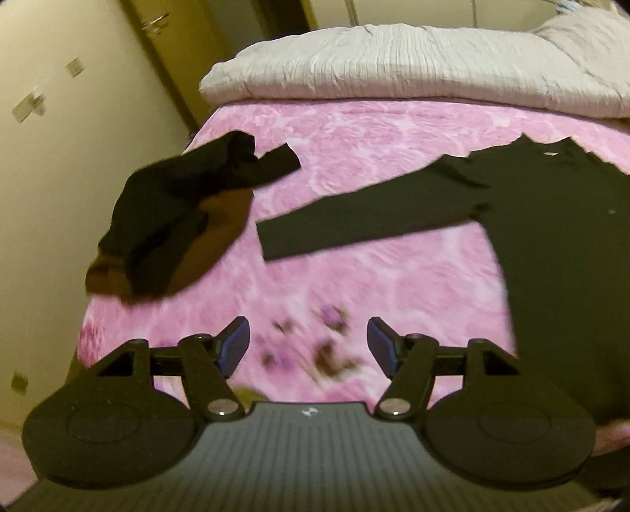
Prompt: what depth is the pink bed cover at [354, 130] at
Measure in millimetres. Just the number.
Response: 697

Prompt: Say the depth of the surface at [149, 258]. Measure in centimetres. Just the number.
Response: 50.4

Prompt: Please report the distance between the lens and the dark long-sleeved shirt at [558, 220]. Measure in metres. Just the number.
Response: 0.406

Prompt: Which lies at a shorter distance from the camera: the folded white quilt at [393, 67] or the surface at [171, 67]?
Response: folded white quilt at [393, 67]

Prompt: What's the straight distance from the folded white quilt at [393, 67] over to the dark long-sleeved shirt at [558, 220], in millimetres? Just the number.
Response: 600

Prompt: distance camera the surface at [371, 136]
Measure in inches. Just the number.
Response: 26.3

